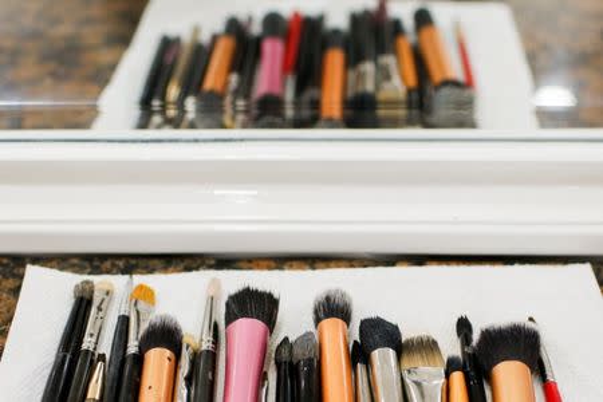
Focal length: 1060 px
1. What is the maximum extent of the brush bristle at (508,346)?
1.7 inches
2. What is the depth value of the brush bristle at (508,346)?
28.2 inches
